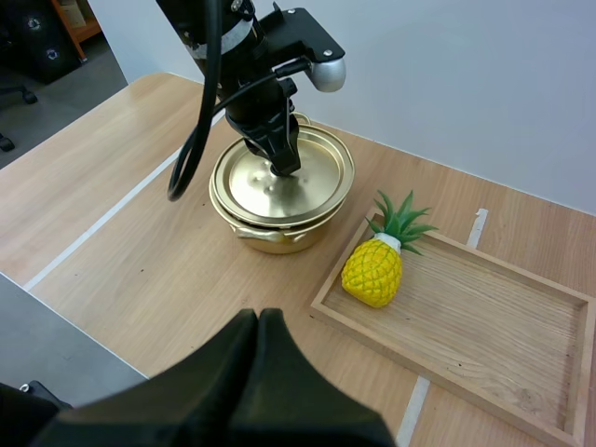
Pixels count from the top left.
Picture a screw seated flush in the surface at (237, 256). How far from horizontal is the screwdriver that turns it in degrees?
90
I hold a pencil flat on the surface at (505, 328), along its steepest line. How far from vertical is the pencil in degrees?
89
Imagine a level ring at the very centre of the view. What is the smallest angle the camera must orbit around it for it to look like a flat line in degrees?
52
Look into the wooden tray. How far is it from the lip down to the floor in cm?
1.5
